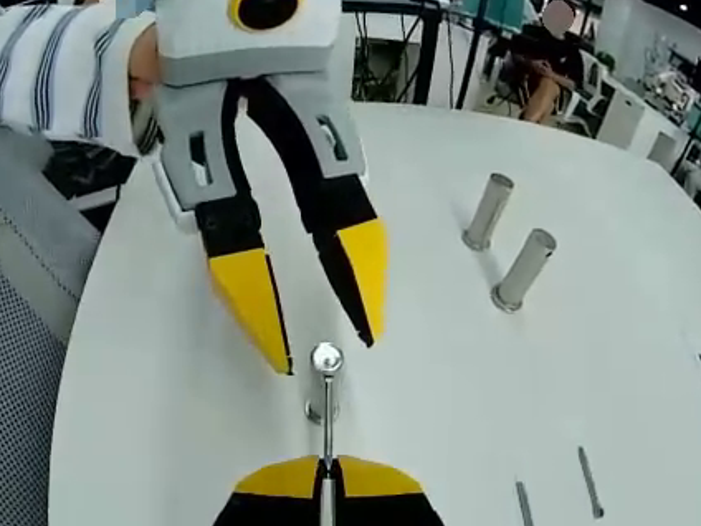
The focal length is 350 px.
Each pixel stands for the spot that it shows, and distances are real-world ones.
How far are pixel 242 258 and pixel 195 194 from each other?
0.03 m

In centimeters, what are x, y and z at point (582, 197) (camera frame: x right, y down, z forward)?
(31.3, -9.6, 39.2)

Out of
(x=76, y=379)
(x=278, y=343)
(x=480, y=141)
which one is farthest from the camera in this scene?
(x=480, y=141)

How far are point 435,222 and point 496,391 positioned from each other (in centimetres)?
15.6

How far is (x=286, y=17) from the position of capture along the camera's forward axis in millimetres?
109

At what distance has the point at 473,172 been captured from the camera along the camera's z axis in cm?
37.6

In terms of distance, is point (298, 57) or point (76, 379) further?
point (76, 379)

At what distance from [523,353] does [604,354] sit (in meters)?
0.09

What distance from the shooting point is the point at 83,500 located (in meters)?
0.11

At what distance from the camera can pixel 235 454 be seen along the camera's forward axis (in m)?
0.15

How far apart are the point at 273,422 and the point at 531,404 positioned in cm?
15.9

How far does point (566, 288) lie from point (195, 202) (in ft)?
0.95

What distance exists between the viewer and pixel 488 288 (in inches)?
10.00

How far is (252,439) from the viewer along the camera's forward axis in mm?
160

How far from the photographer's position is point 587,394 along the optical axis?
19.7 cm

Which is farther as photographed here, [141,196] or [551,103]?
[551,103]

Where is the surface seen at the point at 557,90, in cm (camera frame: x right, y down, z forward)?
(124.1, -104.7, 162.7)

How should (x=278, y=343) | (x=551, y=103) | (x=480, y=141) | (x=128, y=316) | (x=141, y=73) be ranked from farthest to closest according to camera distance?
(x=551, y=103) → (x=480, y=141) → (x=128, y=316) → (x=141, y=73) → (x=278, y=343)

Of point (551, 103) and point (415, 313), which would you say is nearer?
point (415, 313)

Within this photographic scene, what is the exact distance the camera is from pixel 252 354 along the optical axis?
19.5cm

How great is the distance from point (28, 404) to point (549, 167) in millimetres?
623

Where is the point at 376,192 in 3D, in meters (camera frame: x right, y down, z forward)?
(0.024, -0.065, 0.321)

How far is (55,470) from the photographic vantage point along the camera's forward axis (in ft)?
0.39
